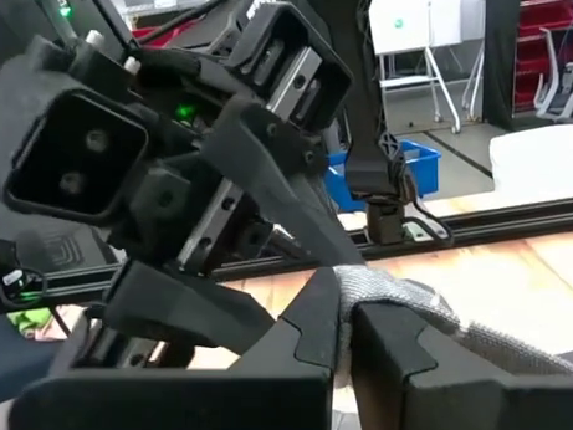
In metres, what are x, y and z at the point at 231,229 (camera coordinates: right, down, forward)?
(-0.025, 0.007, 0.185)

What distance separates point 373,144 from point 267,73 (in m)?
0.337

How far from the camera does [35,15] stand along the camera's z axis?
0.580 feet

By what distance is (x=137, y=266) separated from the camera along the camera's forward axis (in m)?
0.157

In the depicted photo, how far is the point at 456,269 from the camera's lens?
0.522 metres

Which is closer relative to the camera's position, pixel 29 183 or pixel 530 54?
pixel 29 183

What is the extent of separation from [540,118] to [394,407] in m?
4.129

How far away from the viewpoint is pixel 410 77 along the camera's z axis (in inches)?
184.49

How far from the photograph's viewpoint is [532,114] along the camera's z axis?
3.551m

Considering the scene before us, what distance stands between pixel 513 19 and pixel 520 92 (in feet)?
2.135

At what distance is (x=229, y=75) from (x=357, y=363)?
0.128 metres

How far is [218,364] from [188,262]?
301 mm

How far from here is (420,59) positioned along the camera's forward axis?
464.3 centimetres

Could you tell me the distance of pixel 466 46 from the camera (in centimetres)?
442.7

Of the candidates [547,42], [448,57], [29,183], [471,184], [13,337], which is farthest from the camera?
[448,57]

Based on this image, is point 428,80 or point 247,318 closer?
point 247,318

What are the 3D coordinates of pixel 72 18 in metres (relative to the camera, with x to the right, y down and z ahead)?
(-0.099, -0.092, 0.189)

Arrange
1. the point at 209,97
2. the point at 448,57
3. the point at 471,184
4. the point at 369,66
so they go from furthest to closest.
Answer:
the point at 448,57 → the point at 471,184 → the point at 369,66 → the point at 209,97

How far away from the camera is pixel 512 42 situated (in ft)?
11.446

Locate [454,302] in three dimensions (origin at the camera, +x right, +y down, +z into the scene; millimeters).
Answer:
(197, 103, 460)

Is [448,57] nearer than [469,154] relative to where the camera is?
No

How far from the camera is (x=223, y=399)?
35 mm

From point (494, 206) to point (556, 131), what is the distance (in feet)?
4.555
